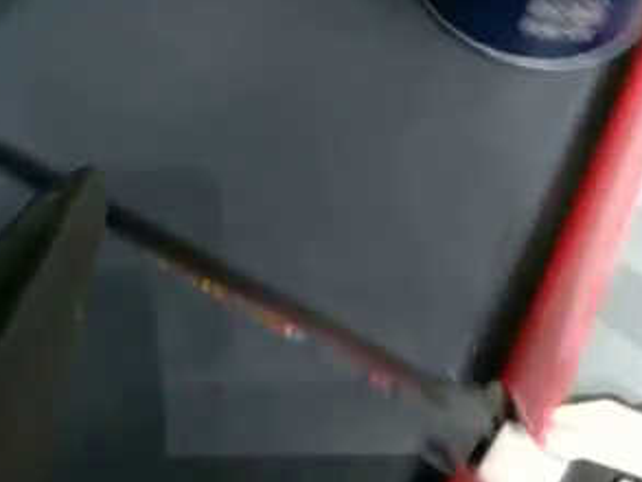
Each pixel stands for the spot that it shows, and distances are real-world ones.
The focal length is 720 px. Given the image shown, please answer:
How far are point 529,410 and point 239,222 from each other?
0.074 metres

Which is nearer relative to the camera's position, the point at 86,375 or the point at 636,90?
the point at 86,375

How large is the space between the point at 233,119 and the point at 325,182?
0.026 meters

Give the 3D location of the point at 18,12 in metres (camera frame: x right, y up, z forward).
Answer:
(-0.073, 0.055, 0.173)

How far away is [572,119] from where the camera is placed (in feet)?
0.567

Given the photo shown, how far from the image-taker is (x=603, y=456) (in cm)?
84.3

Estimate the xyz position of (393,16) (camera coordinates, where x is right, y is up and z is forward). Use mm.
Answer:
(18, 56, 180)

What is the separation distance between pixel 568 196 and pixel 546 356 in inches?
1.54

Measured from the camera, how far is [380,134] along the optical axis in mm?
167

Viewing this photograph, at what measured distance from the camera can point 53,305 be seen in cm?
10.2

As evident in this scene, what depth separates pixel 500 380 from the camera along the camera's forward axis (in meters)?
0.153

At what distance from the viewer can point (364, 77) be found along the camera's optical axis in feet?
0.565

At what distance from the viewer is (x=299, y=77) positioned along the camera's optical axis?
171 millimetres

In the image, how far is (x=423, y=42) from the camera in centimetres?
17.7

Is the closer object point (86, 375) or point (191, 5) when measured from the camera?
point (86, 375)

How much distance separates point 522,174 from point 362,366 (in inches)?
2.31

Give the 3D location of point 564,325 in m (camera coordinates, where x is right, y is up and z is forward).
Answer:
(0.055, -0.019, 0.162)

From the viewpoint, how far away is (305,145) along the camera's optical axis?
0.539 ft

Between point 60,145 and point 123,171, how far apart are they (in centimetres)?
1.6

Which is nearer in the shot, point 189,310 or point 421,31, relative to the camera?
point 189,310

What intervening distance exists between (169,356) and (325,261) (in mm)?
38
